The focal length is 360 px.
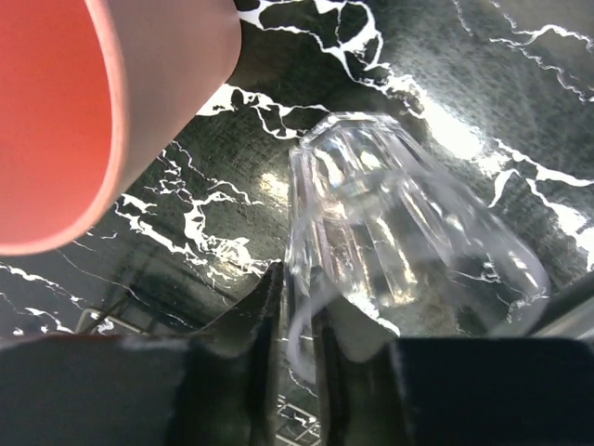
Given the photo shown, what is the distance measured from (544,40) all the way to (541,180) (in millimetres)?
69

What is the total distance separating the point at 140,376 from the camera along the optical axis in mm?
32

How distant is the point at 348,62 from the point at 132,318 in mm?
242

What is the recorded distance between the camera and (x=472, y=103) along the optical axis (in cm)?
17.6

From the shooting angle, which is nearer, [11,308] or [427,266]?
[427,266]

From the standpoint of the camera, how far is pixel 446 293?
0.22 metres

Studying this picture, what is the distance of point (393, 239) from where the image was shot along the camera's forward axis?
0.677 feet

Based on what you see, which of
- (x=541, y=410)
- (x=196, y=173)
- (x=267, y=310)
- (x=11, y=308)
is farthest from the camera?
(x=11, y=308)

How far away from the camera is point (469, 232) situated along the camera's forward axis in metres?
0.21

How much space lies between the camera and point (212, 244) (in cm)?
23.8

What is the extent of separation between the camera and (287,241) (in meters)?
0.23

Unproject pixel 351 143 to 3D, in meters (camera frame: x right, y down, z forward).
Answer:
(0.026, -0.043, 0.187)

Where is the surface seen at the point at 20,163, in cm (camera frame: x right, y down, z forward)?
(-8.1, -1.9, 10.5)

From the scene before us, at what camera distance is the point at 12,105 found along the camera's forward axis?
0.11 m

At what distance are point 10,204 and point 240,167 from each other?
12.5cm

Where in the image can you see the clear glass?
(390,233)

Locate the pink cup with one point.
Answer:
(94, 111)

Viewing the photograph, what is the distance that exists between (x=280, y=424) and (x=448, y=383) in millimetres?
342

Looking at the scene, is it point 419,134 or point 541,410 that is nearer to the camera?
point 541,410
